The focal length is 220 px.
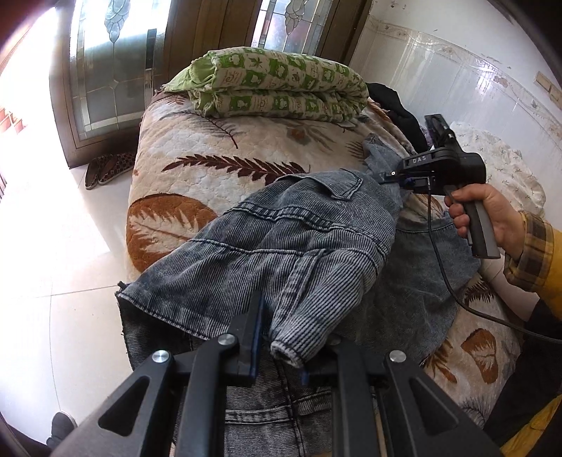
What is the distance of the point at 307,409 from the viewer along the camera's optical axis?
0.377 feet

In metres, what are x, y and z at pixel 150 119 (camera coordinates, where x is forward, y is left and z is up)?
(0.351, 0.273, 0.258)

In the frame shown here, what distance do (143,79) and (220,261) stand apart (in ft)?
3.586

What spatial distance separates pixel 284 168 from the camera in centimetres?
30.7

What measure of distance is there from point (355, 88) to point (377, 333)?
552 mm

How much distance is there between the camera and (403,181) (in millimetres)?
268

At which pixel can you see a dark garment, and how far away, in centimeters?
(396,109), 55.4 centimeters

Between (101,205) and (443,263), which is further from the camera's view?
(101,205)

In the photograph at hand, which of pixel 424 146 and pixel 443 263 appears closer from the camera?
pixel 443 263

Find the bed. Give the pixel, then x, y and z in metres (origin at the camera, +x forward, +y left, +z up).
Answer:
[197,165], at (0.268, 0.110, 0.101)

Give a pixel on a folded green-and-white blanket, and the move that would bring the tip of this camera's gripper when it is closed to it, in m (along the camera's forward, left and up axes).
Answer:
(281, 88), offset (0.226, -0.008, 0.339)

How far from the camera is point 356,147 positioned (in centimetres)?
44.8

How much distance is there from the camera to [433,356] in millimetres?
181

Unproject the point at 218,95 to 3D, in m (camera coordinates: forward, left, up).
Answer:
(0.321, 0.108, 0.264)

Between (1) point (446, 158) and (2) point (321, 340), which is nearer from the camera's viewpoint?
(2) point (321, 340)

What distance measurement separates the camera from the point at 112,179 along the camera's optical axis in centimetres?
74.9

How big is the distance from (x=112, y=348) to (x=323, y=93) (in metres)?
0.885

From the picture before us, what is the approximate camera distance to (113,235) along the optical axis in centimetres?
60.8

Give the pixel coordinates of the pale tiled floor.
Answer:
(52, 246)

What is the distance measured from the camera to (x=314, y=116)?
456 mm

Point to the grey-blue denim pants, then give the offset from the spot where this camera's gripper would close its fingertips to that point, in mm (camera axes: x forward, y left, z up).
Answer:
[281, 246], offset (-2, -3, 30)

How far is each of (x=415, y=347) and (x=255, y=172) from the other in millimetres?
294
